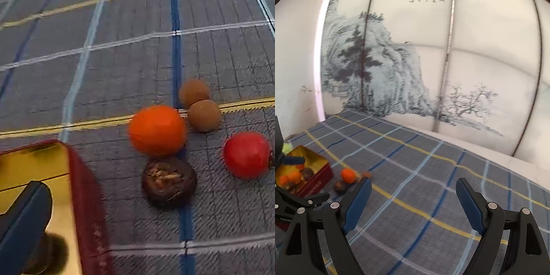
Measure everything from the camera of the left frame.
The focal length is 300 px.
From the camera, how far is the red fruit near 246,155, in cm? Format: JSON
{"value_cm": 18.4}

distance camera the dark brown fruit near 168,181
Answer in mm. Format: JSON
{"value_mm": 185}

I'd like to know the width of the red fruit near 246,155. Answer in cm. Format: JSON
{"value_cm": 3.4}

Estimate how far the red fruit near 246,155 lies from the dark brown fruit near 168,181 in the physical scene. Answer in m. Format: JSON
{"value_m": 0.053}

